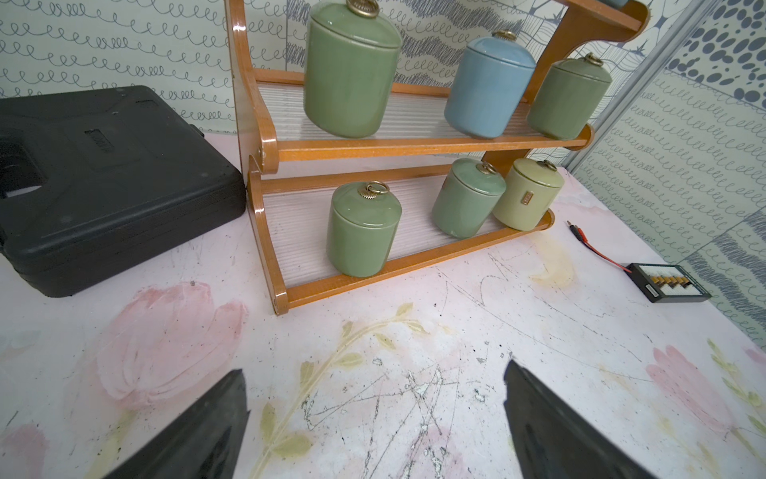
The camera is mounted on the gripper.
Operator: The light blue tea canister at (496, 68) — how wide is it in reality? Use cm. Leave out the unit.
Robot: 7.2
